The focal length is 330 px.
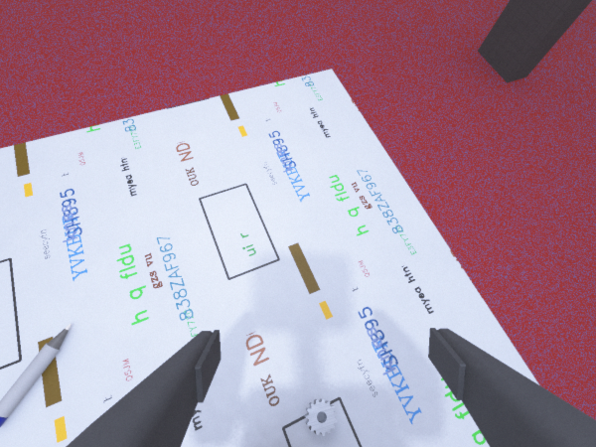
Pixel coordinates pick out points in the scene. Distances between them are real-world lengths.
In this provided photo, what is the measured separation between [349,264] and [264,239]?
0.106 m

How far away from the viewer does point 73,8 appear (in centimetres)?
143.8

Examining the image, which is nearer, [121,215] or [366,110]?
[121,215]

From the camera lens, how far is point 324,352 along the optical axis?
13.72 inches

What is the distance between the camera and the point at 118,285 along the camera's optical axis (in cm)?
36.1

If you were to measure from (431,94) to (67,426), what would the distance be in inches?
60.41

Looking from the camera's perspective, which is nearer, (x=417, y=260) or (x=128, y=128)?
(x=417, y=260)

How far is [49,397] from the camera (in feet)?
1.022

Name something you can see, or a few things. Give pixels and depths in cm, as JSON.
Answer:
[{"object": "marker", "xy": [25, 381], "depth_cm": 30.4}, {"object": "gear", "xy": [327, 419], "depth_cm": 30.9}]

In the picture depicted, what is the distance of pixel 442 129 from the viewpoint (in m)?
1.318

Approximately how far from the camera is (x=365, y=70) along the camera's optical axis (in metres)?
1.430

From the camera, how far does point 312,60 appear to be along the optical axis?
4.686ft

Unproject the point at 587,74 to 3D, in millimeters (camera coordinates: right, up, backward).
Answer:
(1381, 708, -1549)

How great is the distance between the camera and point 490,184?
1.220m

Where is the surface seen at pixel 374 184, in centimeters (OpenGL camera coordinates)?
(10.5, 5.3, -44.6)

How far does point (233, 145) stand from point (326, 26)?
1.373m

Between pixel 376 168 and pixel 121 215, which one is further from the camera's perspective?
pixel 376 168

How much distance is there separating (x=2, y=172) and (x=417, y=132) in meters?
1.260
